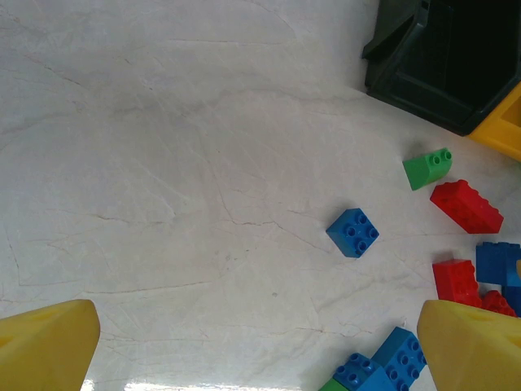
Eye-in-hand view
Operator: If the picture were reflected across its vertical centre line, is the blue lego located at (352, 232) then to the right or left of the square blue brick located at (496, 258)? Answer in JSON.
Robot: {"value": "right"}
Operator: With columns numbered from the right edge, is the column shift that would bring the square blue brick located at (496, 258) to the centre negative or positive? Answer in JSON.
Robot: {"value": "positive"}
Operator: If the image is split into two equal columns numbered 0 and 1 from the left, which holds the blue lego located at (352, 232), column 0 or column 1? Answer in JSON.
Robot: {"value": "column 1"}
